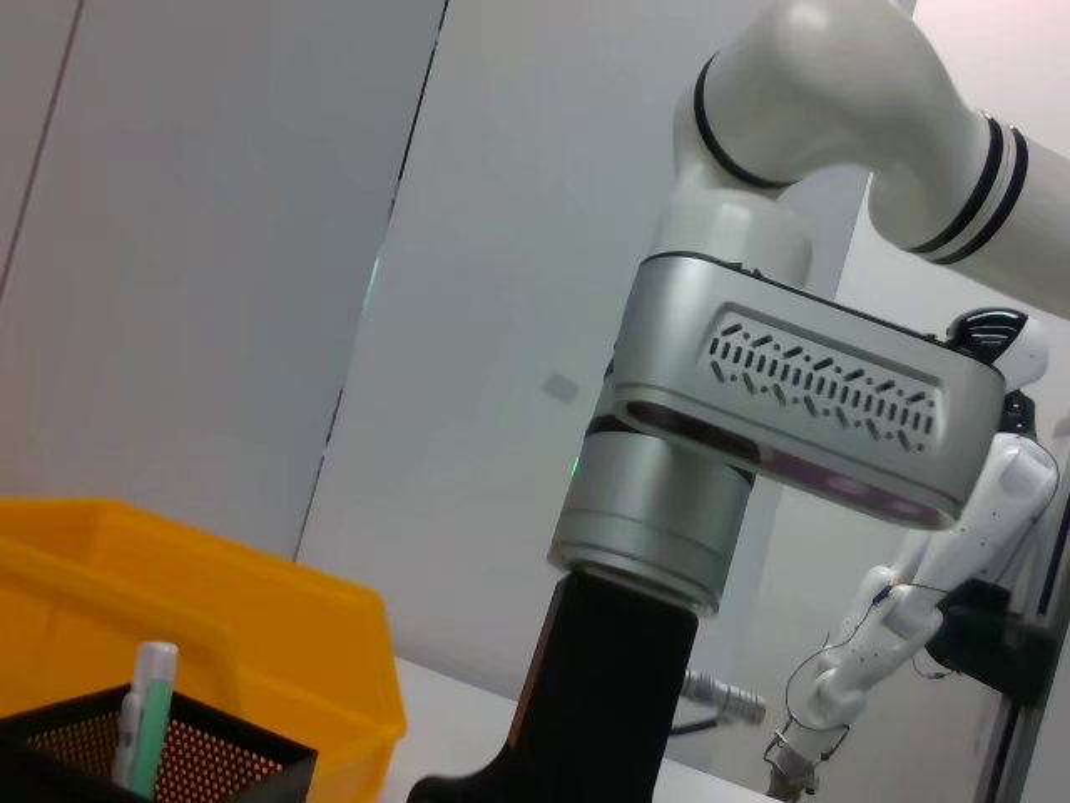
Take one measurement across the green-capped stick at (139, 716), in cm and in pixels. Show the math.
Real size ≈ 1.4 cm
Edge pixels: (121, 713), (166, 722)
Apparent size = sqrt((166 - 121)^2 + (722 - 713)^2) = 46 px
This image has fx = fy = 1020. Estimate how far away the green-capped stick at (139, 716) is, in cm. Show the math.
Depth = focal length * real size / apparent size = 1020 * 1.4 / 46 = 31.0 cm
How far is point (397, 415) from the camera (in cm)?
93.2
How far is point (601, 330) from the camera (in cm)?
89.9
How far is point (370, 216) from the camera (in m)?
0.915
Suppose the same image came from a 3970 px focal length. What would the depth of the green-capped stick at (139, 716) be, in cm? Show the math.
Depth = focal length * real size / apparent size = 3970 * 1.4 / 46 = 120.8 cm
